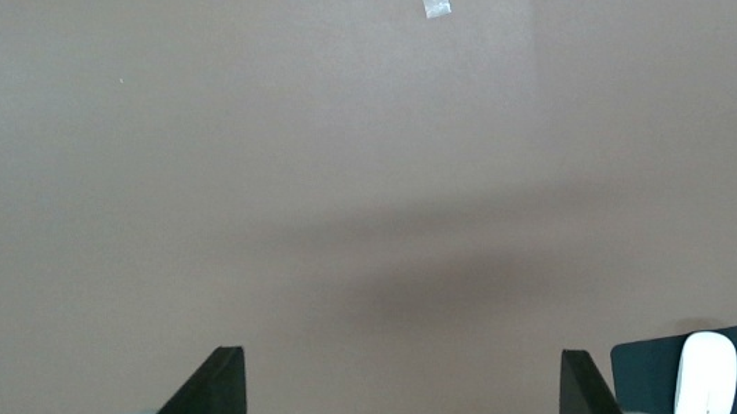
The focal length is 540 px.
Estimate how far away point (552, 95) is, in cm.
53.2
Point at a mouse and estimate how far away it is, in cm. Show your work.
Location: (707, 363)
Edges: (677, 379), (736, 385)
Size in the image = sqrt((736 - 677)^2 + (385 - 379)^2) = 59 px
Actual size: about 6.2 cm
Distance = focal length * actual size / size in the image = 540 * 6.2 / 59 = 56.7 cm
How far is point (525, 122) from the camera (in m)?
0.536
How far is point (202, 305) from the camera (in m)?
0.559
